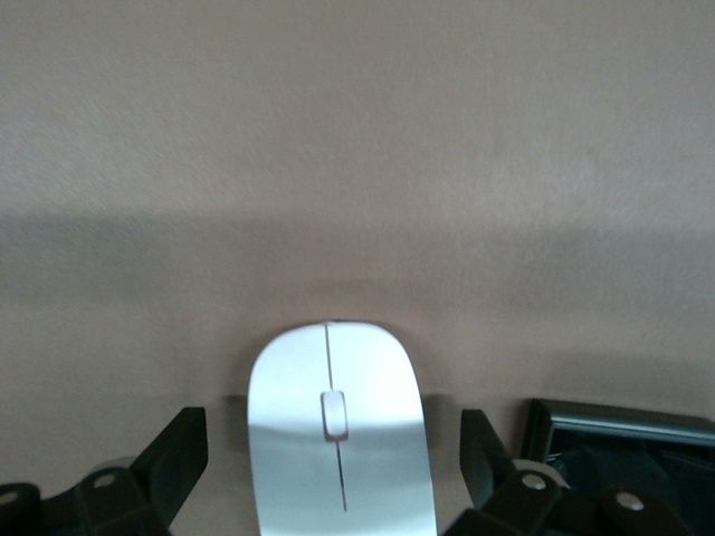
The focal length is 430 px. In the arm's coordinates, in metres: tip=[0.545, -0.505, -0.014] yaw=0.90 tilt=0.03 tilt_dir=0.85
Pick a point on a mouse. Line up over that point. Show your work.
Mouse: at (339, 451)
Spot straight below the gripper: (333, 436)
Error right in the image ≈ 0.003 m
Error up in the image ≈ 0.009 m (as if seen from straight overhead; perspective puts the point's pixel below the landing spot)
Image right, in the arm's axes = (cos(yaw), sin(yaw)) = (cos(0.90), sin(0.90)) = (0.622, 0.783)
Image up, in the arm's axes = (-sin(yaw), cos(yaw)) = (-0.783, 0.622)
Move = error right * image right + error up * image up = 0.003 * (0.622, 0.783) + 0.009 * (-0.783, 0.622) = (-0.005, 0.008) m
Target = tip + move = (0.545, -0.505) + (-0.005, 0.008) = (0.540, -0.497) m
Distance to move = sqrt((-0.005)^2 + 0.008^2) = 0.009 m
Lined up before moving (within 0.02 m)? 0.009 < 0.02, so yes
